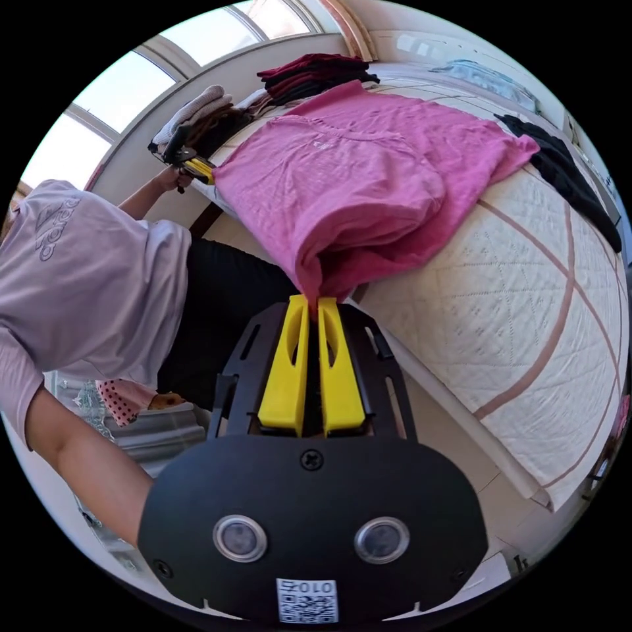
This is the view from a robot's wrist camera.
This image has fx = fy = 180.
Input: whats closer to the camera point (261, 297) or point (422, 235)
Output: Point (422, 235).
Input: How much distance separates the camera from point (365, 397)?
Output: 6.6 centimeters.
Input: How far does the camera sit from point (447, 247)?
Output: 13.4 centimeters.
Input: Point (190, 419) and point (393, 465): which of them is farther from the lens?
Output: Point (190, 419).
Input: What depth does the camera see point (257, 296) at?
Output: 29.5 centimeters.
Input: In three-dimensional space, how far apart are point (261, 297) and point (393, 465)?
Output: 28.8 centimeters.
